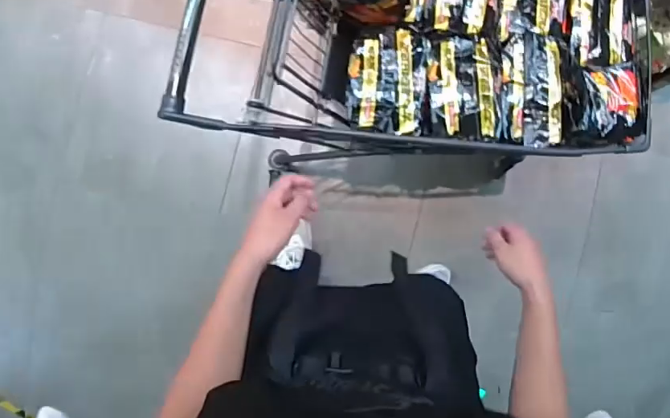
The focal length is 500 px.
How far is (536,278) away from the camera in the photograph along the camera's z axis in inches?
23.09

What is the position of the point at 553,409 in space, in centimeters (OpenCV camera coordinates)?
(23.7, 23.3, 48.4)

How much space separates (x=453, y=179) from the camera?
4.926ft

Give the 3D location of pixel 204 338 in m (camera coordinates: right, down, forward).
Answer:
(-0.135, 0.140, 0.499)

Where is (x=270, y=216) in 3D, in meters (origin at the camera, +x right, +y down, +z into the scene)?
(-0.075, 0.010, 0.580)

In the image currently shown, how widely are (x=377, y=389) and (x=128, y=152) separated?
1.29 meters

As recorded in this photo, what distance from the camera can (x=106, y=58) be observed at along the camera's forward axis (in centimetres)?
143.1

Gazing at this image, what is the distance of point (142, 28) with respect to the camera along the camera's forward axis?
1.45 meters

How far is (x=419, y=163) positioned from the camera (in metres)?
1.50

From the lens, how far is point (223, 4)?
137.6cm

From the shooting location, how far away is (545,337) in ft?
1.78

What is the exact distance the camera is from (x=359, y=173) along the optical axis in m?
1.51

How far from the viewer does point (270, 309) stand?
0.59m
